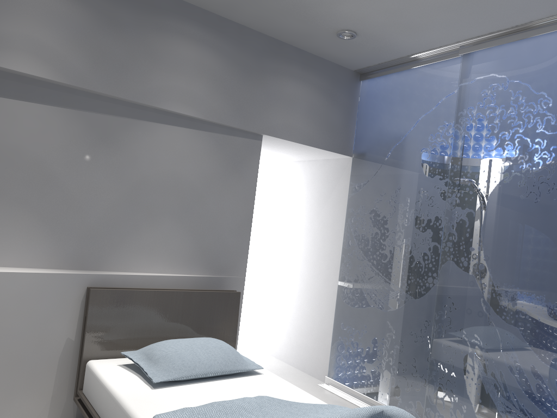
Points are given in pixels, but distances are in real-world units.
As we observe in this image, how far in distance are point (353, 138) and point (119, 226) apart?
2.18 meters

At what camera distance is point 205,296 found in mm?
3251

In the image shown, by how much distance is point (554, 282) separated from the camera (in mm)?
2739

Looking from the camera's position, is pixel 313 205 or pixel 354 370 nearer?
pixel 354 370

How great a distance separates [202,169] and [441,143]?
1737 mm

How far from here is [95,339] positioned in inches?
112

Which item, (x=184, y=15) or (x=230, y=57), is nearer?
(x=184, y=15)

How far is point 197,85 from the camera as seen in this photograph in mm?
3341

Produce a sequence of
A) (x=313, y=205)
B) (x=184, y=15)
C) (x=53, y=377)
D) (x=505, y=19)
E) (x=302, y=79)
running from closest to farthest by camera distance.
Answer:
1. (x=53, y=377)
2. (x=505, y=19)
3. (x=184, y=15)
4. (x=302, y=79)
5. (x=313, y=205)

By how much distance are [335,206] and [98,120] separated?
86.7 inches

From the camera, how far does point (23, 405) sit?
8.81 feet

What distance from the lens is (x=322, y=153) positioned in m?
4.25

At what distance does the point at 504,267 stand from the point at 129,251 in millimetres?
2386

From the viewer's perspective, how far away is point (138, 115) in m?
3.17

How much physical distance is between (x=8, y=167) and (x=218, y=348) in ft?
5.22

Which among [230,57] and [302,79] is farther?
[302,79]

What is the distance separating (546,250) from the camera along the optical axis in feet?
9.17

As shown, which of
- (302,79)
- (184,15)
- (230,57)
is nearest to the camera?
(184,15)

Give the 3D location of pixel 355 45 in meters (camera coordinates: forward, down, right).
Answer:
(3.67, -1.24, 0.59)

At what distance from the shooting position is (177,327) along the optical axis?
3.13 m

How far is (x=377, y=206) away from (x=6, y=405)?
285 cm

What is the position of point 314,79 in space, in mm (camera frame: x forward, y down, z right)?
(3973, -1069, 293)

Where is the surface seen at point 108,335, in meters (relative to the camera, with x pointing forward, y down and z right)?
(2.88, 0.75, -1.01)
